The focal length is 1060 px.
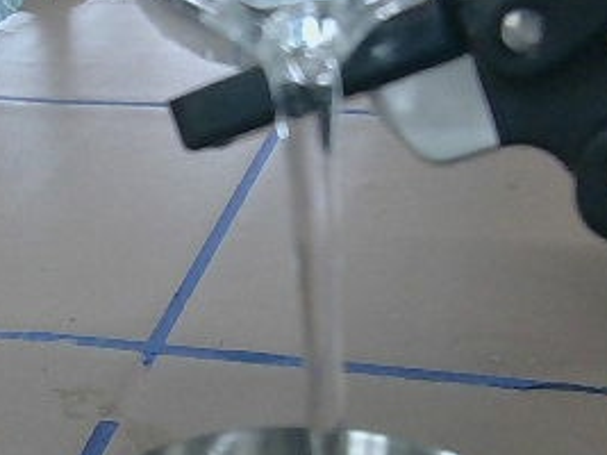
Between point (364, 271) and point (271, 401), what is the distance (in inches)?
6.01

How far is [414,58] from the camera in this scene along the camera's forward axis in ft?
0.447

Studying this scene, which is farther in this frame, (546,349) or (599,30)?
(546,349)

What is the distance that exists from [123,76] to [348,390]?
1.908ft

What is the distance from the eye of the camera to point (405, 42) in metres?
0.136

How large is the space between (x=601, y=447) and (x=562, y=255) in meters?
0.198

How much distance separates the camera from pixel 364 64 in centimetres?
13.9

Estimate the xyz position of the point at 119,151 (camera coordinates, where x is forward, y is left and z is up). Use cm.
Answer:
(86.7, 15.2, 6.3)

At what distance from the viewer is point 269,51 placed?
0.132 metres

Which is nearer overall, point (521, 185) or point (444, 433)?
point (444, 433)

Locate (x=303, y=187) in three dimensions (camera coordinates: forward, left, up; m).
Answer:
(0.182, 0.000, 0.007)

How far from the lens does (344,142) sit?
87.6cm

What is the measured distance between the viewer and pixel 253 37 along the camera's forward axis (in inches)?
5.18

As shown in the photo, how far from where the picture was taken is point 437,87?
137 millimetres

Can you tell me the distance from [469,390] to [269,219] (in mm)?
237

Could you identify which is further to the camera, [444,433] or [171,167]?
[171,167]

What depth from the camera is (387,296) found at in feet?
2.109
